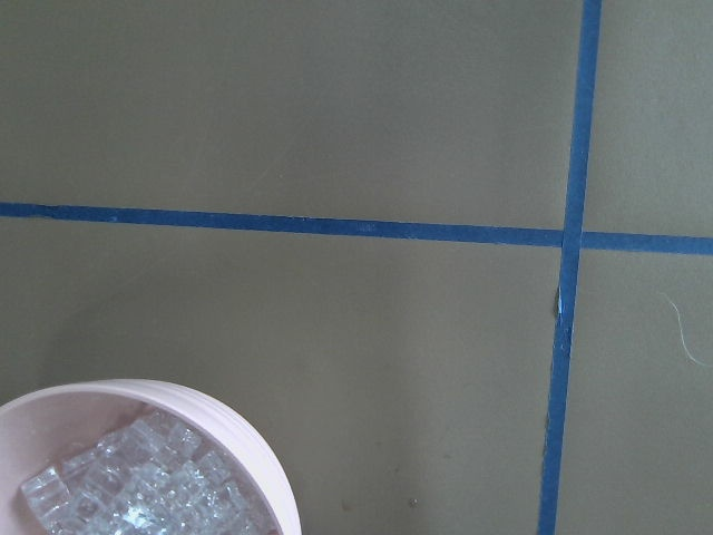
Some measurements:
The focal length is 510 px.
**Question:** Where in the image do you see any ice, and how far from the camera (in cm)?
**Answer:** x=145, y=482, 29.4 cm

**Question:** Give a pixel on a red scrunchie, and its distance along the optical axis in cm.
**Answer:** I can't see the red scrunchie here.

